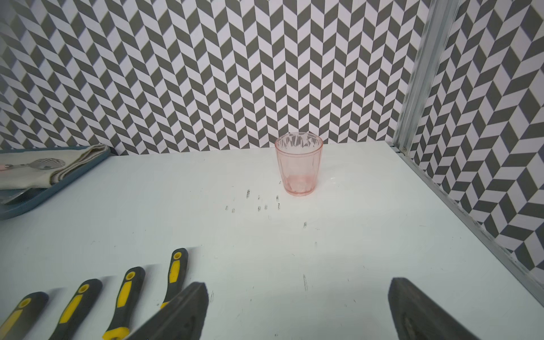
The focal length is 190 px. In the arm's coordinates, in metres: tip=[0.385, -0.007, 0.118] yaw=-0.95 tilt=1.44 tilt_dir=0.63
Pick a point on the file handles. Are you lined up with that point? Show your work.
File handles: pixel (125, 291)
Where the gripper would land if lowered straight down: below the picture
Offset right in the picture ~ -0.165 m
Offset up in the picture ~ 0.046 m
Picture right, in the arm's axes = (cos(yaw), sin(yaw)) = (cos(-0.95), sin(-0.95)) = (0.582, -0.813)
Picture up, in the arm's axes = (-sin(yaw), cos(yaw)) = (0.813, 0.582)
Move = offset right * picture right + offset up * picture up = -0.165 * (0.582, -0.813) + 0.046 * (0.813, 0.582) = (-0.059, 0.161) m
New position = tip + move = (0.385, -0.007) + (-0.059, 0.161) = (0.326, 0.154) m
Distance to move = sqrt((-0.059)**2 + 0.161**2) = 0.171 m
Lined up (within 0.02 m)? 0.171 >= 0.02, so no
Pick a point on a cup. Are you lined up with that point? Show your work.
Cup: pixel (299, 167)
Where the gripper would land if lowered straight down: below the picture
Offset right in the picture ~ 0.020 m
Offset up in the picture ~ 0.188 m
Picture right, in the arm's axes = (cos(yaw), sin(yaw)) = (cos(-0.95), sin(-0.95)) = (0.582, -0.813)
Picture up, in the arm's axes = (-sin(yaw), cos(yaw)) = (0.813, 0.582)
Move = offset right * picture right + offset up * picture up = 0.020 * (0.582, -0.813) + 0.188 * (0.813, 0.582) = (0.164, 0.093) m
New position = tip + move = (0.385, -0.007) + (0.164, 0.093) = (0.549, 0.086) m
Distance to move = sqrt(0.164**2 + 0.093**2) = 0.189 m
Lined up (within 0.02 m)? 0.189 >= 0.02, so no
